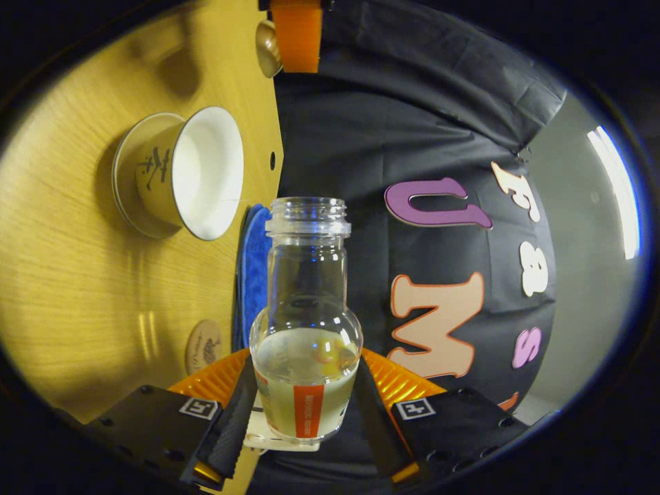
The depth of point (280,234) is 9.0 centimeters.
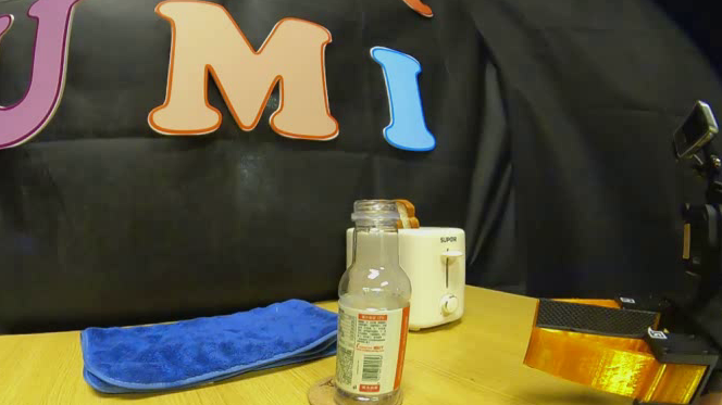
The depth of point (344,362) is 24.5 centimeters.
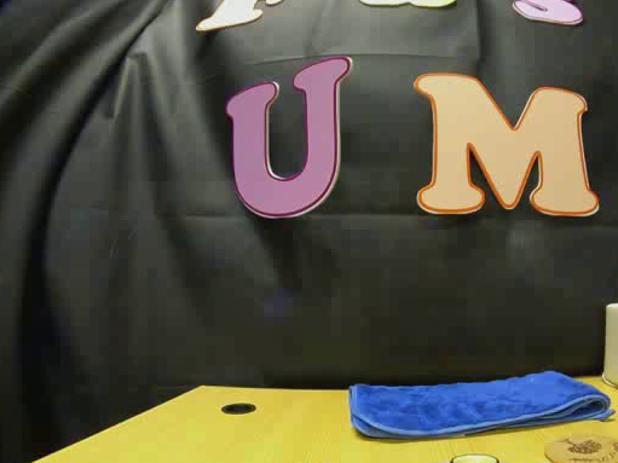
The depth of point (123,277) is 64.8 centimeters.
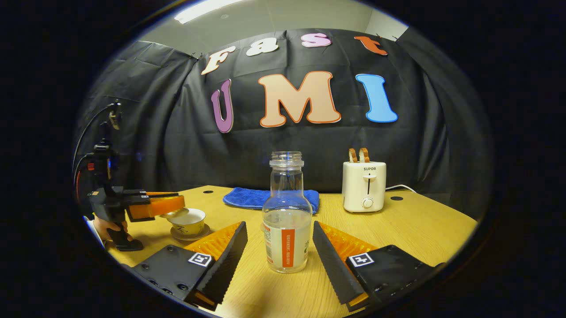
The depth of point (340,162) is 56.5 centimeters.
